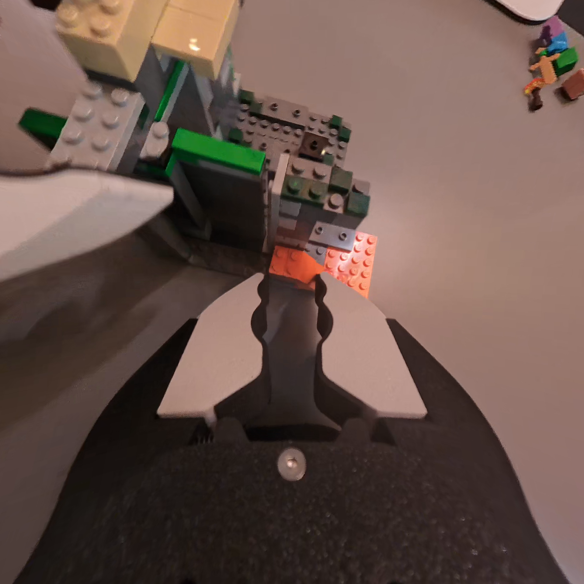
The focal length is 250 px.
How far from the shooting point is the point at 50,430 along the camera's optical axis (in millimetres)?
131

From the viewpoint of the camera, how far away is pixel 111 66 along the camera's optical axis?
0.067m

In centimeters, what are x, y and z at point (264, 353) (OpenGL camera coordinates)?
(-0.9, -2.0, -7.9)

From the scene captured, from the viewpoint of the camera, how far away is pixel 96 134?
0.230 feet

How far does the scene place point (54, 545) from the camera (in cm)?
4.3

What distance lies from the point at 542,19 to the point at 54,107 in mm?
399

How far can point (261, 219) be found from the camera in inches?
4.44

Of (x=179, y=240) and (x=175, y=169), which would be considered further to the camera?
(x=179, y=240)

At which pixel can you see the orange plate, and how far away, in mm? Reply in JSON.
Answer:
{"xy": [357, 265], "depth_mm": 150}

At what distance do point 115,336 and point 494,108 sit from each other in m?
0.325

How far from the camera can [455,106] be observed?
196 mm

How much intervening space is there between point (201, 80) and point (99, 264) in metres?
0.116

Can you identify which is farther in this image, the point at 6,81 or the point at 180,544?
the point at 6,81

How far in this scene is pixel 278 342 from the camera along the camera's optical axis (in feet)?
0.497

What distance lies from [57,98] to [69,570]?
0.243 metres

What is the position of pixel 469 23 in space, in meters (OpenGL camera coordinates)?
(0.154, 0.232, -0.212)

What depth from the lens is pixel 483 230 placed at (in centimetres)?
18.0

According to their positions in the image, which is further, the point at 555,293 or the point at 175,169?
the point at 555,293
